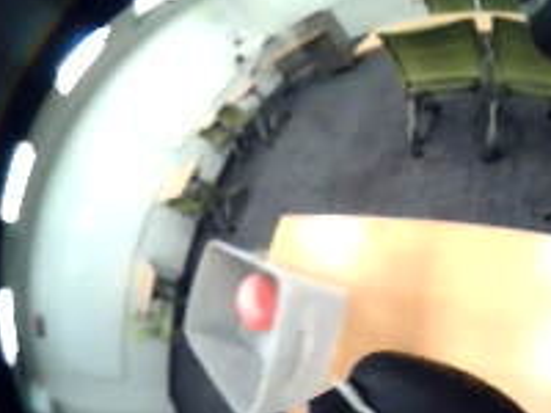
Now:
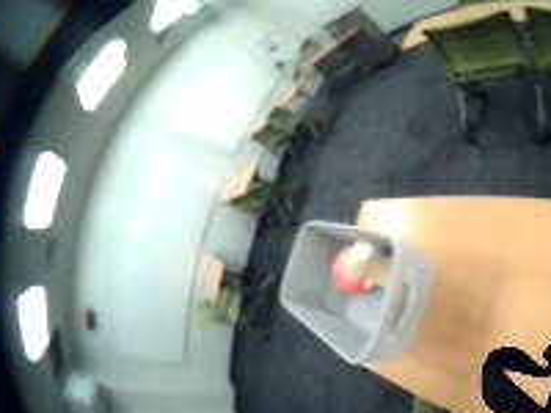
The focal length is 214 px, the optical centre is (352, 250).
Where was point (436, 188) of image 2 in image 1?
[378, 201]
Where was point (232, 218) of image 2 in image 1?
[169, 221]
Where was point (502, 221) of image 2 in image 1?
[434, 252]
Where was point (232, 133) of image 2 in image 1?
[182, 128]
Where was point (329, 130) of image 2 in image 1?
[277, 133]
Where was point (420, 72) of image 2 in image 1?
[377, 80]
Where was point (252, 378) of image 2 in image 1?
[191, 395]
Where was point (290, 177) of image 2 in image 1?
[232, 180]
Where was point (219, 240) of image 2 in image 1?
[154, 244]
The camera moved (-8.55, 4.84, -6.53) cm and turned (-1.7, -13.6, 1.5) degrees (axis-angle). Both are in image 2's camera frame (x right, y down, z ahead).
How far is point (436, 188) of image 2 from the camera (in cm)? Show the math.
Match in image 1: (378, 201)
Lens distortion: small
With the camera's turn undone = (378, 201) rotated by (1.7, 13.6, -1.5) degrees = (431, 190)
Disparity in x = 431 - 436 = -5 px, too small to triangulate
Depth ≈ 125.3 cm
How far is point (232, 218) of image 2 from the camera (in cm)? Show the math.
Match in image 1: (169, 221)
Lens distortion: too large to triangulate
Depth ≈ 257.7 cm
